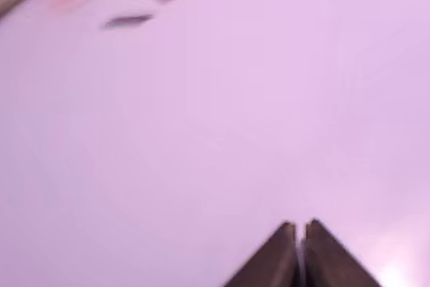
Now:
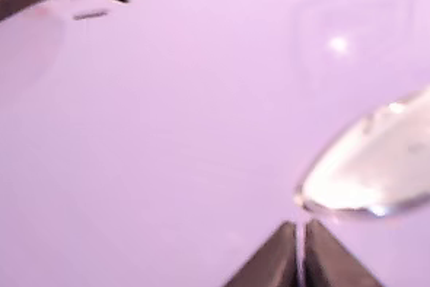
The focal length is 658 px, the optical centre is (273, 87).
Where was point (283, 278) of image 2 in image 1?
on the gripper
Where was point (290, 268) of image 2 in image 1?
on the gripper
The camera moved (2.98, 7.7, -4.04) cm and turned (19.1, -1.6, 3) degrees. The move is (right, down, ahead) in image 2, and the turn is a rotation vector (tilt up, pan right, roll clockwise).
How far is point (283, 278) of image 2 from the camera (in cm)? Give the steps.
Match in image 1: it moves with the camera, so can't triangulate
Depth by eye ≈ 10.6 cm
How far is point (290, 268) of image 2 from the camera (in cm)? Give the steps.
Match in image 1: it moves with the camera, so can't triangulate
Depth by eye ≈ 11.2 cm
